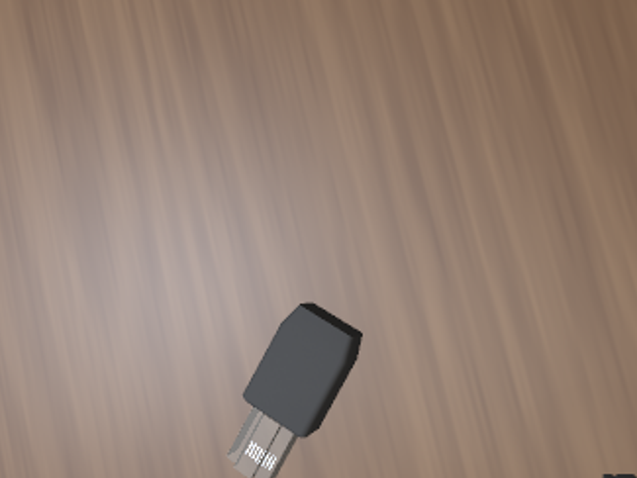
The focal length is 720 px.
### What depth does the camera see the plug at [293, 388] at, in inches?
6.5

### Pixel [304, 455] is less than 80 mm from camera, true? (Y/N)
N

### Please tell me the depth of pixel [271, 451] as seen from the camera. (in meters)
0.170

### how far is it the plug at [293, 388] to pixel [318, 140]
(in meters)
0.060

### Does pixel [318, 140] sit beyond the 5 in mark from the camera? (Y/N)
Y

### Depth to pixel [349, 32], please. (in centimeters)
17.7

